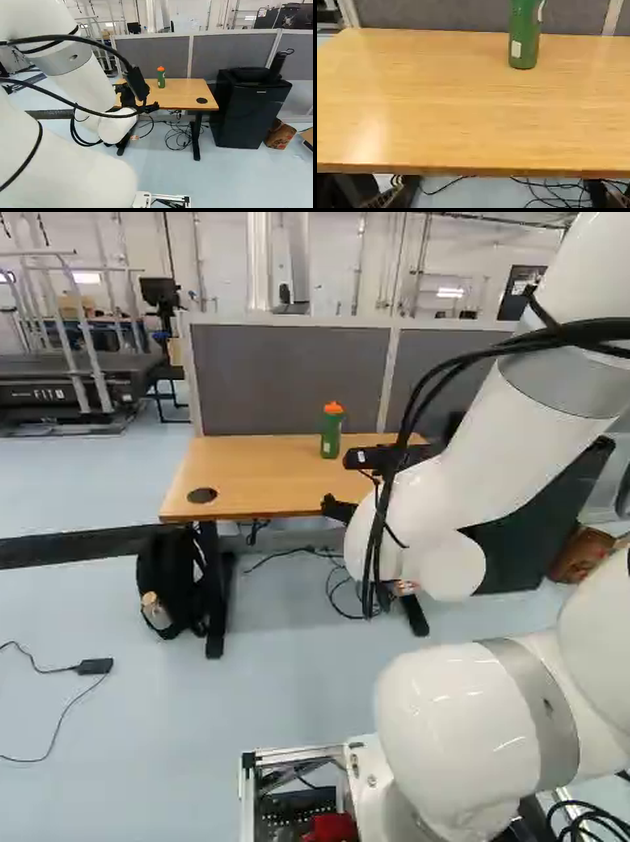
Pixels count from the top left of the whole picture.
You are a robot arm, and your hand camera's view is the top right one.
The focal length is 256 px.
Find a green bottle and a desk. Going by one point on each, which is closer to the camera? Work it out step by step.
Green bottle: at (526, 27), depth ~ 56.5 cm
Desk: at (475, 111), depth ~ 49.8 cm
Compare the depths: 49.8 < 56.5
Closer: desk
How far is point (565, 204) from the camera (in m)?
1.069
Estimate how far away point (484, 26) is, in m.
0.842
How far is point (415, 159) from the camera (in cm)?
38.8
